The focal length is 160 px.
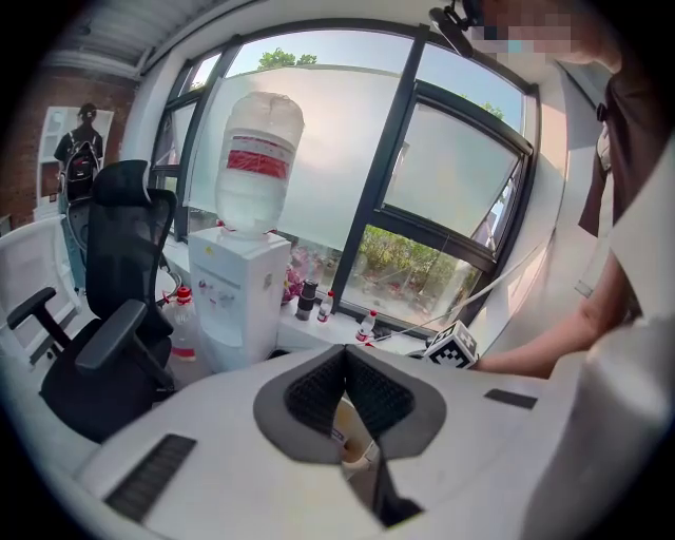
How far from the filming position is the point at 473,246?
2.606ft

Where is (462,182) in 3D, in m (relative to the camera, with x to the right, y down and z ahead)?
(0.798, -0.568, 0.828)

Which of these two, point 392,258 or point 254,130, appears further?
point 392,258

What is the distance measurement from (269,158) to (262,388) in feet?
1.77

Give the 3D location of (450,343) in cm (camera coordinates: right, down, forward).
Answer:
(17.7, 12.2, 21.5)

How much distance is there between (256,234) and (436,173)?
1088mm

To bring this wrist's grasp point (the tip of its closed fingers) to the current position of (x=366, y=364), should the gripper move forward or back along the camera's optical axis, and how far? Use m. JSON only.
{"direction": "back", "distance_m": 0.028}

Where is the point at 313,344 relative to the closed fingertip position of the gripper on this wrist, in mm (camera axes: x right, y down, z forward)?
(-165, 373, 727)

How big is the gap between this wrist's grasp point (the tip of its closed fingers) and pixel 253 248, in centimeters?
47.9

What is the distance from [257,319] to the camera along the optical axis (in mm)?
569

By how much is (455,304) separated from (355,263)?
2.787ft

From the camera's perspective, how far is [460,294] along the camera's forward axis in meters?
1.05

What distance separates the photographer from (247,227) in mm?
462

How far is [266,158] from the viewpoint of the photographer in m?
0.39

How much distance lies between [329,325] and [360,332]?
200mm

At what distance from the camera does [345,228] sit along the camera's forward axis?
3.184 feet

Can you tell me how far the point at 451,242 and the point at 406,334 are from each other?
2.281 ft

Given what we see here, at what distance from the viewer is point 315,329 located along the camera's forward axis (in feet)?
2.85

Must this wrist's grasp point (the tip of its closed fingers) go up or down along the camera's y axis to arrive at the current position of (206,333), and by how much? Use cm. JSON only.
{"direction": "down", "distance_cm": 22.4}

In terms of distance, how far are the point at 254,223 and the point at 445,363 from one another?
0.59 metres

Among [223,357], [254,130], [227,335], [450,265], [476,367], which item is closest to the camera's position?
[476,367]

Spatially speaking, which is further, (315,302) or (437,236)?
(315,302)

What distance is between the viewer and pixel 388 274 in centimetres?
107.4

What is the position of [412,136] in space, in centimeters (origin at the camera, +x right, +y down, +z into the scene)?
(45.4, -84.6, 79.3)

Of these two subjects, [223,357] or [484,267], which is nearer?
[223,357]

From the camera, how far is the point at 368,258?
3.478 feet

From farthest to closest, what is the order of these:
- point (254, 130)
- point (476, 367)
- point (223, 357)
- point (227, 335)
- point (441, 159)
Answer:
point (441, 159) > point (223, 357) > point (227, 335) > point (254, 130) > point (476, 367)
